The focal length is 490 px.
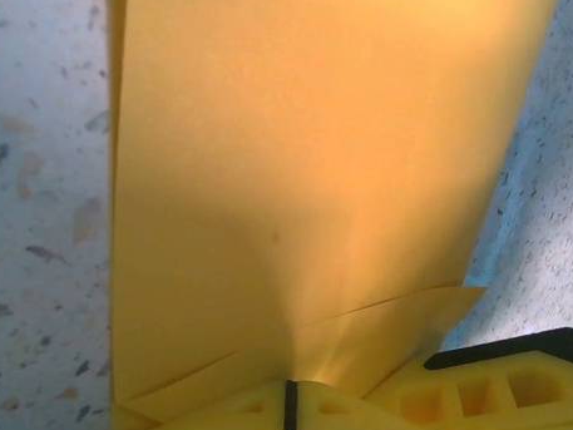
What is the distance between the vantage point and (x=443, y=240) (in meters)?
0.113

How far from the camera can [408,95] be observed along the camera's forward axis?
85mm

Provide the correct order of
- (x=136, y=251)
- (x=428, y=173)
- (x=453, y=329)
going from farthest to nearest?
1. (x=453, y=329)
2. (x=428, y=173)
3. (x=136, y=251)

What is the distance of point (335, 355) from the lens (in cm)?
10.0

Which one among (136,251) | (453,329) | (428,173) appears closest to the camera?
(136,251)

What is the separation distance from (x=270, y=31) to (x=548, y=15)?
8.4 centimetres

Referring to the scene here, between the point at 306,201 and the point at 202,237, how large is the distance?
0.019 m

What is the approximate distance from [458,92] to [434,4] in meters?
0.020

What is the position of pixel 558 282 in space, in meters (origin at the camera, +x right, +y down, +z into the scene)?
(0.115, 0.029, 0.205)

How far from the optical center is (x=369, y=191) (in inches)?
3.44

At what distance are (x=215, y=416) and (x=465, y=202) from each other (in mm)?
75

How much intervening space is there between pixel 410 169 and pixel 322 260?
0.025 metres

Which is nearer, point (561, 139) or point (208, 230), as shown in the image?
point (208, 230)

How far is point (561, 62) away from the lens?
12.8 centimetres

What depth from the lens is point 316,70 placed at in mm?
70

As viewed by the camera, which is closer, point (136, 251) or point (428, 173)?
point (136, 251)

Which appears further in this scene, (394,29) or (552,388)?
(552,388)

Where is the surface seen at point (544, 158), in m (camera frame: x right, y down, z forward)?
(0.077, -0.017, 0.144)

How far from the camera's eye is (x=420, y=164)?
0.095 meters

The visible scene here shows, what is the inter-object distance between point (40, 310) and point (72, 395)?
1.4cm

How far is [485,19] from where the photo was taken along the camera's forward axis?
93 millimetres

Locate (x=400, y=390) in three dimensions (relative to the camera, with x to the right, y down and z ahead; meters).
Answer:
(0.027, 0.041, 0.113)

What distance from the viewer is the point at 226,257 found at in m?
0.071
